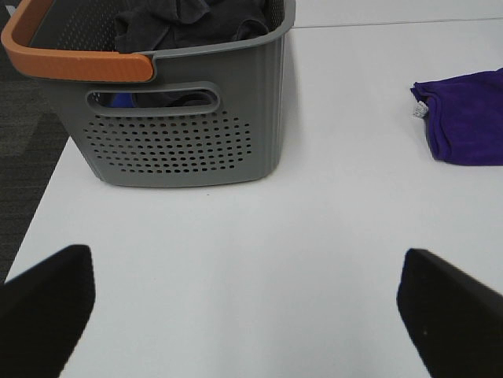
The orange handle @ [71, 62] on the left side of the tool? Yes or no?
Yes.

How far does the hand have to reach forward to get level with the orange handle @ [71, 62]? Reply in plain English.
Moving straight along its axis, the tool tip reaches the level of the orange handle @ [71, 62] after 0.219 meters.

